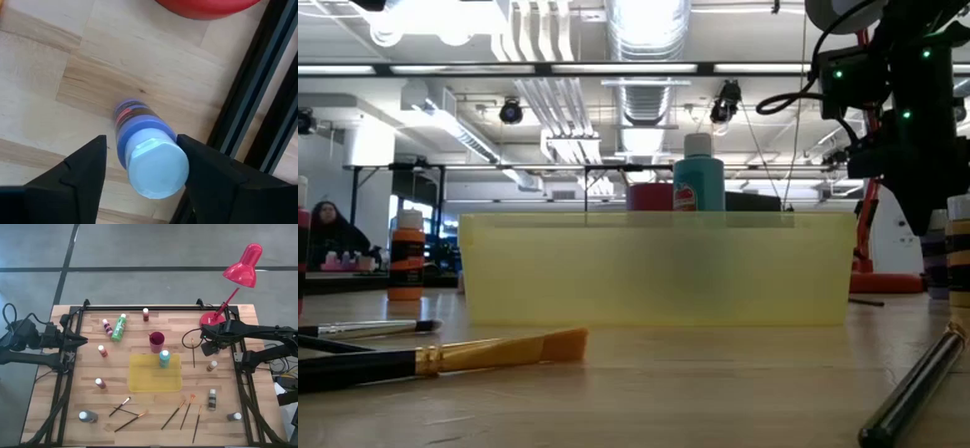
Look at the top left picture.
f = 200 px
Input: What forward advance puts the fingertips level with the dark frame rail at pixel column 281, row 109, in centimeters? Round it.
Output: Roughly 9 cm.
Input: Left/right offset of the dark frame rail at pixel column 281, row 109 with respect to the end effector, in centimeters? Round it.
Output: Right: 14 cm.
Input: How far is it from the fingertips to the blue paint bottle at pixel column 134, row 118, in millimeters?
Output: Roughly 16 mm.
